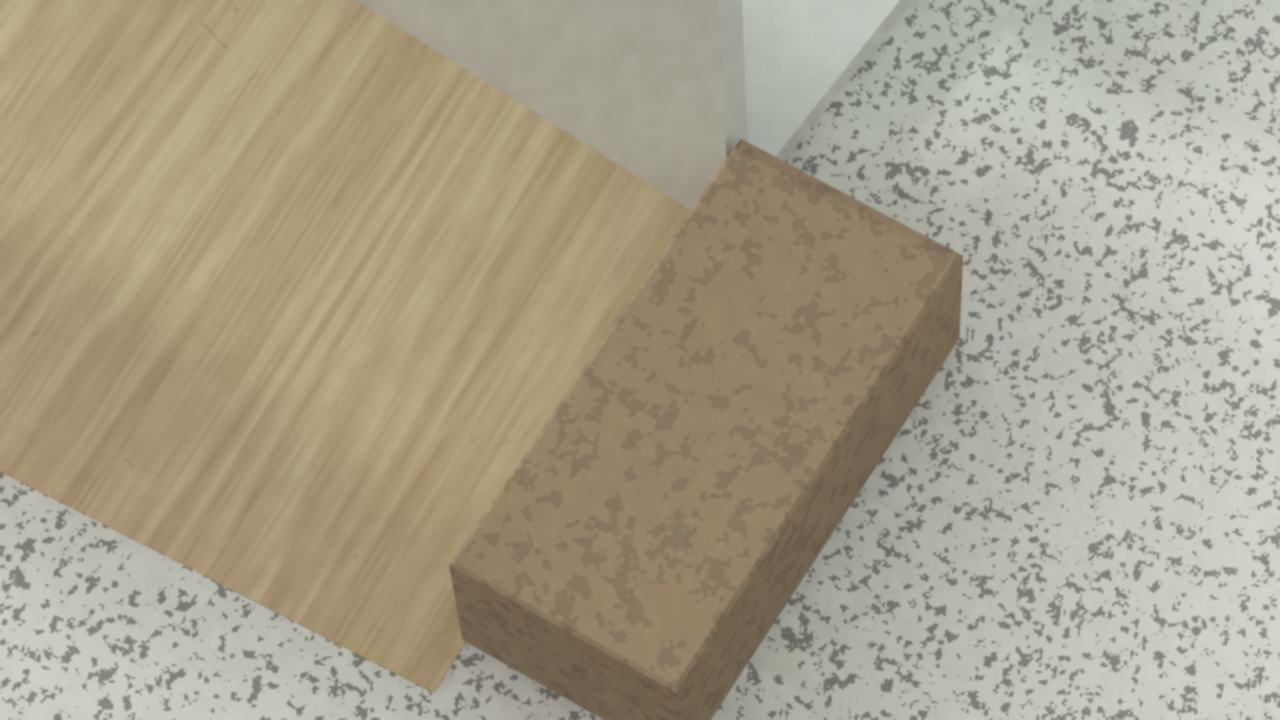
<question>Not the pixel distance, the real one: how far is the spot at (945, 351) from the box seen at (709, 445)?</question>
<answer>approx 64 mm</answer>
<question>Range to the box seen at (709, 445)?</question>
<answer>926 mm, roughly.</answer>
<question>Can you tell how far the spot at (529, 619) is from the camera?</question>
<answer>Roughly 918 mm from the viewpoint.</answer>
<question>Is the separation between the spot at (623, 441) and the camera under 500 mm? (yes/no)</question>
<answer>No</answer>
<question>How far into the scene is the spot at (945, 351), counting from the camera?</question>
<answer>967 mm.</answer>
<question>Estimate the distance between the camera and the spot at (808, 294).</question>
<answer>Roughly 938 mm from the viewpoint.</answer>
